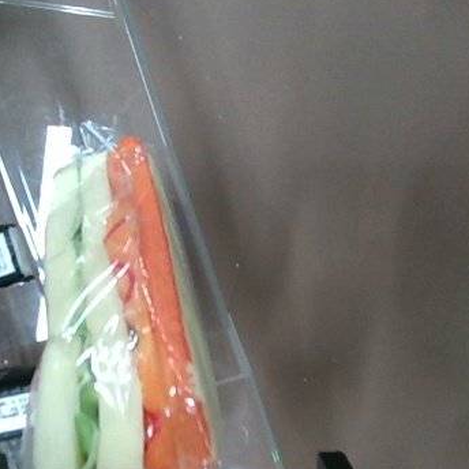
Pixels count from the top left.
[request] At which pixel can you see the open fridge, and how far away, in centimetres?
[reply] Not found
[request] Give a pixel on the wrapped wedge, and its distance along the optical axis in centimetres.
[reply] (x=117, y=345), 16.8 cm
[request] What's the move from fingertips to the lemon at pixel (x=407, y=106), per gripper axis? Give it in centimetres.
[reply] Not in frame
